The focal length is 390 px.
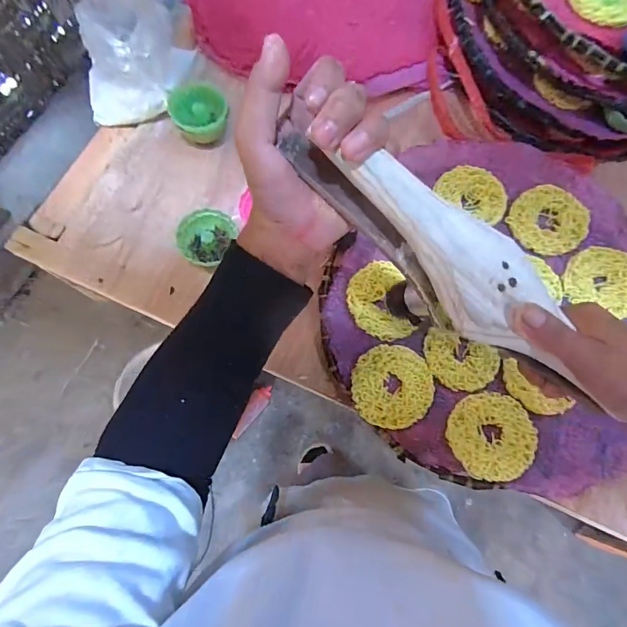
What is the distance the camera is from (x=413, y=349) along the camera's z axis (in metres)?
0.388

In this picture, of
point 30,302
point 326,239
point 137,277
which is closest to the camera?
point 326,239

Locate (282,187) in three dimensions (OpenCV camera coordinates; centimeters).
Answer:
(-1.8, -7.7, 24.4)

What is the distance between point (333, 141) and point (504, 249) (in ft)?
0.407

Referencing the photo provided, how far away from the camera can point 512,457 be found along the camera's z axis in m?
0.353

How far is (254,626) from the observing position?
0.214m

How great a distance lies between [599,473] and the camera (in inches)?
13.68

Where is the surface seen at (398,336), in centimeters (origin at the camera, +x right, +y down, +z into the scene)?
(8.6, 2.3, 39.1)

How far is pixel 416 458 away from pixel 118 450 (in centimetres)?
25.1

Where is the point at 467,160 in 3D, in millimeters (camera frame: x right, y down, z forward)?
(174, -172, 437)

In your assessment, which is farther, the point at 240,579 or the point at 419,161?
the point at 419,161

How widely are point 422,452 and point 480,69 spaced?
42.8cm

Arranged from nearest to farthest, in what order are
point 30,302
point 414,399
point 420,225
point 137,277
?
point 420,225 < point 414,399 < point 137,277 < point 30,302

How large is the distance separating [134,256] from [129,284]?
0.031m

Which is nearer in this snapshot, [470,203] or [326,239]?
[326,239]

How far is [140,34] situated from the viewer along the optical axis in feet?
1.388

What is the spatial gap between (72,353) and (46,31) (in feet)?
1.682

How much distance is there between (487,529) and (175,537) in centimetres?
118.6

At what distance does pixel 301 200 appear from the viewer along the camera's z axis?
0.817 ft

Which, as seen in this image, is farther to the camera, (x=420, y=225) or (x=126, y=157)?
(x=126, y=157)

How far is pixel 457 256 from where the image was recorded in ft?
0.752

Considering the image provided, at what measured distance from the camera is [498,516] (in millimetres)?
1153

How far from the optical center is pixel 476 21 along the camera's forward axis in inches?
18.29
